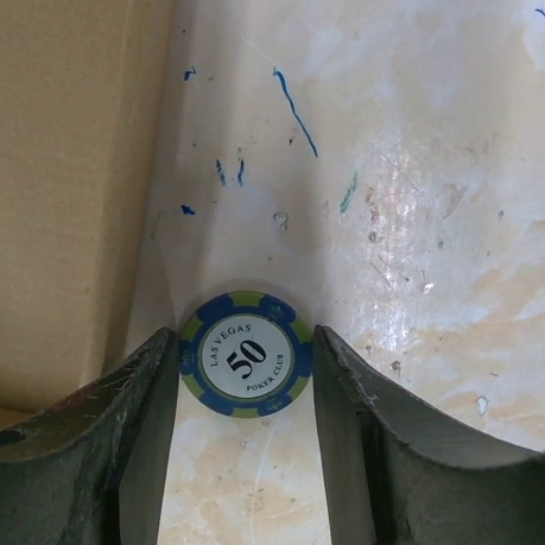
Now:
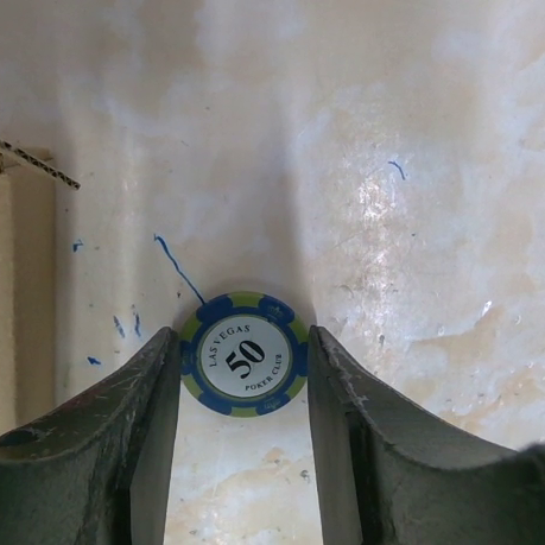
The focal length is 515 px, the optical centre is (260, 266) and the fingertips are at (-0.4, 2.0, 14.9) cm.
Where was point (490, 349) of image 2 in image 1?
out of view
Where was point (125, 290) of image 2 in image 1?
[233, 130]
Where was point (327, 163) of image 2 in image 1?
[470, 4]
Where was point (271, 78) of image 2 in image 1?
out of view
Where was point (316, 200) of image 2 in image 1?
[453, 46]
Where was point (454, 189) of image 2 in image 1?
out of view
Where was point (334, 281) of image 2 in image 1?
[458, 142]
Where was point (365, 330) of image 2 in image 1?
[484, 202]
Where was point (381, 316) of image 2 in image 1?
[504, 187]
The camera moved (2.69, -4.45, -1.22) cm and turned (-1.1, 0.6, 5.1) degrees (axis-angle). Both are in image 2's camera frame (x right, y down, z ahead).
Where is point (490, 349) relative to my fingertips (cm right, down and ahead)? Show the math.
Match in image 1: out of view, so can't triangulate
Depth ≈ 15.6 cm
Right of the camera = (x − centre x) × depth ÷ focal length = (490 − 260) × 15.6 ÷ 515 = 7.0 cm
Down from the camera = (y − centre y) × depth ÷ focal length = (349 − 266) × 15.6 ÷ 515 = 2.5 cm
Offset = (right, down, depth) − fingertips = (7.0, 2.5, 15.6) − (-0.4, 2.0, 14.9) = (7.4, 0.5, 0.7) cm
Would closing now pinch that exact spot? no
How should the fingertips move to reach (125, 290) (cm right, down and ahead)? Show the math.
Match in image 1: (233, 130)
Lens distortion: small
Corrected for the turn = (233, 130) rotated by (1.1, -0.6, -5.1) degrees = (215, 122)
Parallax in y = 122 − 290 = -168 px
Pixels from centre = 122 − 266 = -144 px
Depth = (focal length × move down − pixels from centre × move ahead) ÷ parallax = (515 × (-4.45) − (-144) × (-1.22)) ÷ (-168) = (-2291.75 − 175.68) ÷ (-168) = -2467.43 ÷ (-168) = 14.7 cm
Right of the camera = (x − centre x) × depth ÷ focal length = (125 − 260) × 14.7 ÷ 515 = -3.9 cm
Down from the camera = (y − centre y) × depth ÷ focal length = (290 − 266) × 14.7 ÷ 515 = 0.7 cm
Offset = (right, down, depth) − fingertips = (-3.9, 0.7, 14.7) − (-0.4, 2.0, 14.9) = (-3.5, -1.3, -0.2) cm
Would closing now pinch that exact spot? maybe
